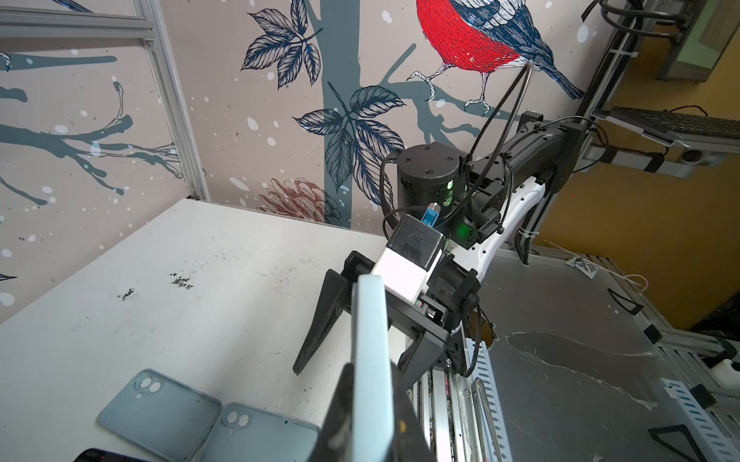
Relative to the camera, is point column 385, row 262 nearer than point column 565, row 20? Yes or no?
yes

depth of point column 367, row 296
A rough figure will do.
about 9 cm

Need depth of point column 226, row 325 from the camera. A rough figure will do.
about 49 cm

Looking at this photo, what's the depth of point column 521, row 330? A rough figure will do.
about 55 cm

